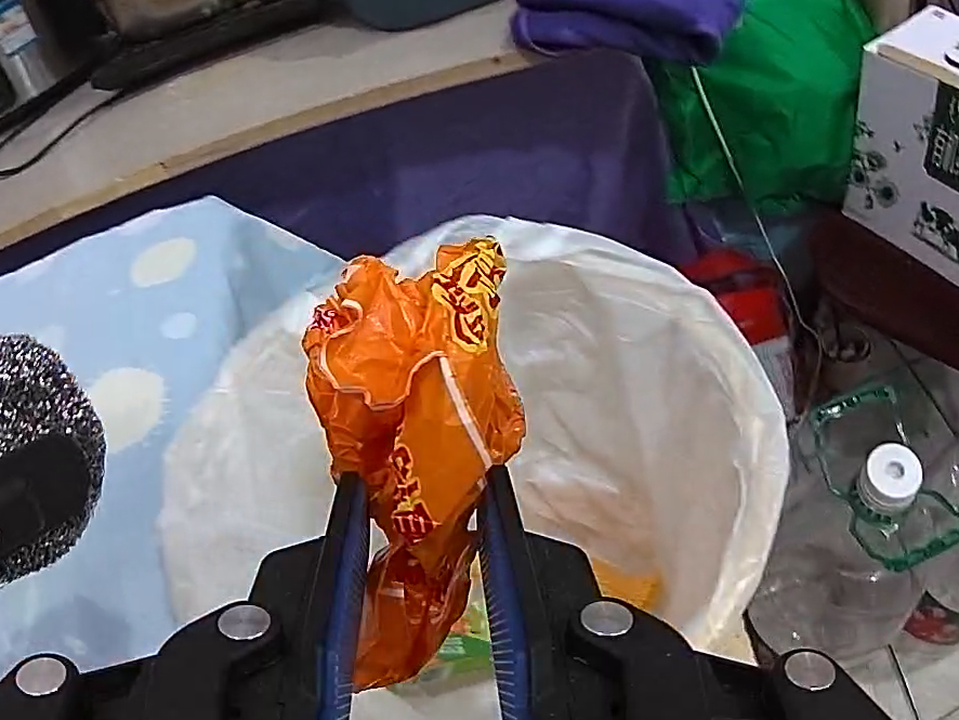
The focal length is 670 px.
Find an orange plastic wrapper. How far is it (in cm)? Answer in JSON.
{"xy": [417, 404], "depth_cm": 11.2}
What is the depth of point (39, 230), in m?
0.530
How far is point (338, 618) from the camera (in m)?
0.081
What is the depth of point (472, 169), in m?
0.665
